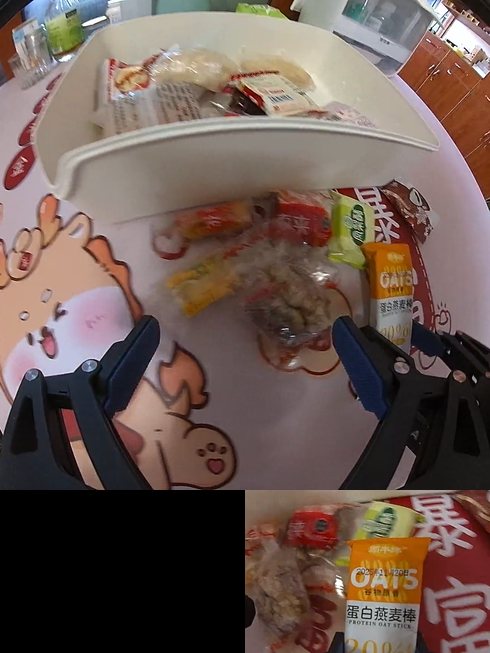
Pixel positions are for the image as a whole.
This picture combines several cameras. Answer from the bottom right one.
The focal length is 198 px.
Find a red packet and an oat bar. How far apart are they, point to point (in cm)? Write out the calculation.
Red packet: at (312, 528), depth ≈ 13.2 cm
Oat bar: at (382, 622), depth ≈ 10.3 cm
Gap across the image ≈ 7.8 cm
Depth gap = 13.2 - 10.3 = 2.9 cm
Straight-line distance = √(gap across the image² + depth gap²) = √(7.8² + 2.9²) = 8.3 cm
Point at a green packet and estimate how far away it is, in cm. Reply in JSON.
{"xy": [383, 521], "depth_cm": 14.2}
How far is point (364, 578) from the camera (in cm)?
10.8
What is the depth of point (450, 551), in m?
0.14
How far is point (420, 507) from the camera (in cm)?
16.3
